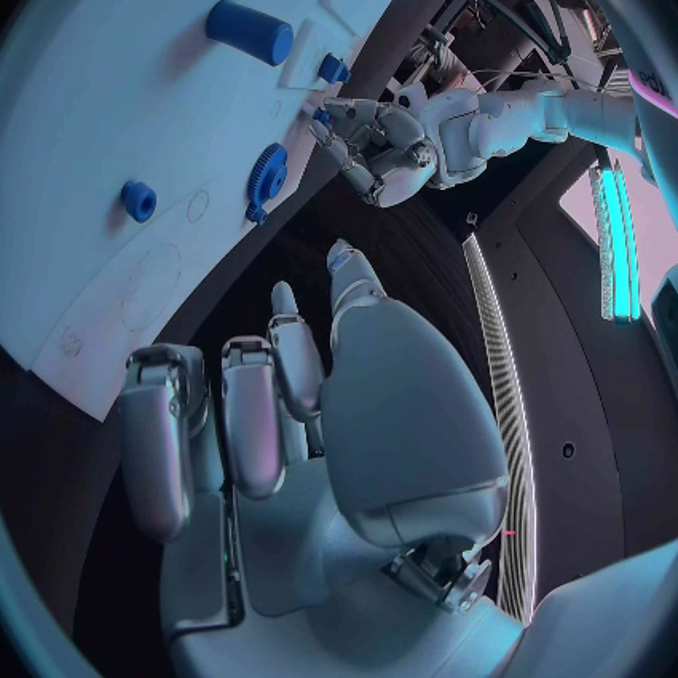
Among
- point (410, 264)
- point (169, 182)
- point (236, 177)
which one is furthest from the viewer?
point (410, 264)

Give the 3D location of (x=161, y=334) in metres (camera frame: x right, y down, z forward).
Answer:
(-0.172, -0.002, 0.169)

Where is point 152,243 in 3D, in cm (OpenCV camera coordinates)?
(-12.3, -4.9, 10.4)

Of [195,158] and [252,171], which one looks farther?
[252,171]

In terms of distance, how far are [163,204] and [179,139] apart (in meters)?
0.04

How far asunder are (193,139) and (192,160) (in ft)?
0.04

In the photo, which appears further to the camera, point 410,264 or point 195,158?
point 410,264

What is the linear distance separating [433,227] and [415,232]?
505 millimetres

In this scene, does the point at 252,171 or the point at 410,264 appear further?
the point at 410,264

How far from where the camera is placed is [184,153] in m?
0.09

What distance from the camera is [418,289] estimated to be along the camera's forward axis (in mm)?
1242

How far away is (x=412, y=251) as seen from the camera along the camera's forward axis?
4.557ft

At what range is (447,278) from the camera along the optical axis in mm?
1609

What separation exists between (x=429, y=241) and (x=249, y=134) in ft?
6.05

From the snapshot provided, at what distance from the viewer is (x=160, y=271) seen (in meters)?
0.13

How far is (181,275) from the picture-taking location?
15.8cm

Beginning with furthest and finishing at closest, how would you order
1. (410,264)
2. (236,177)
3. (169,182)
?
(410,264)
(236,177)
(169,182)

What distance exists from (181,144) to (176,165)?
11 mm

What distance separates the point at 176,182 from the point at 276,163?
5.03 inches

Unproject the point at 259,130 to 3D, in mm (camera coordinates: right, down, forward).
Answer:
(-70, -145, 146)

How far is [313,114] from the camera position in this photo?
0.20 m

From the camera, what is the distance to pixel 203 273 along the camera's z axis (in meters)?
0.20

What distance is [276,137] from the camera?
7.13 inches
